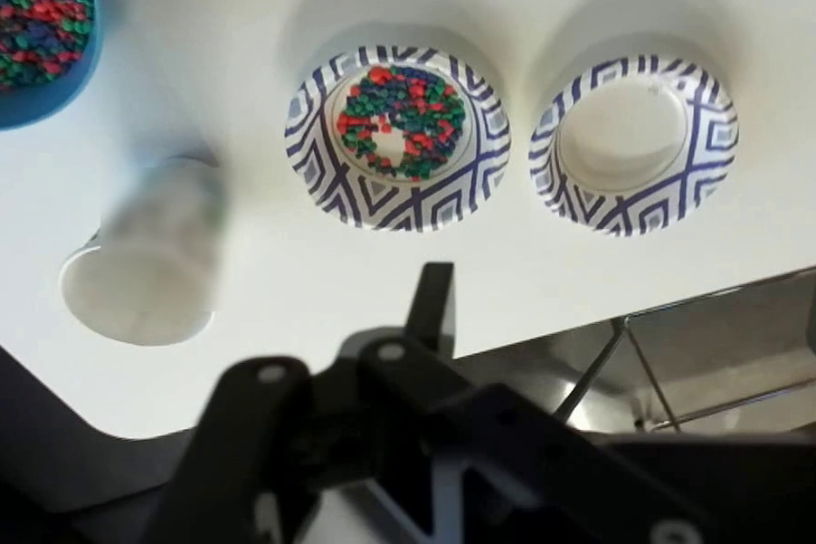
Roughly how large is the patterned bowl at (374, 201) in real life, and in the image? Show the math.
Physical size ≈ 14.9 cm
Edges: (285, 133), (510, 144)
Size in the image = √((510 − 285)² + (144 − 133)²) = 225 px
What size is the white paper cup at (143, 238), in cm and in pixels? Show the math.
Physical size ≈ 11.7 cm
Edges: (131, 343), (151, 169)
Size in the image = √((151 − 131)² + (343 − 169)²) = 175 px
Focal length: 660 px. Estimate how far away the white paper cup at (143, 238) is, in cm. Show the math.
Depth = focal length × physical size ÷ size in the image = 660 × 11.7 ÷ 175 = 44.1 cm
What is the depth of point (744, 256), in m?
0.59
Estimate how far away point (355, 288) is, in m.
0.57
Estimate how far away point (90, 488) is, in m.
1.11
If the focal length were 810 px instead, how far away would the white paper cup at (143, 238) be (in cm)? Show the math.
Depth = focal length × physical size ÷ size in the image = 810 × 11.7 ÷ 175 = 54.2 cm
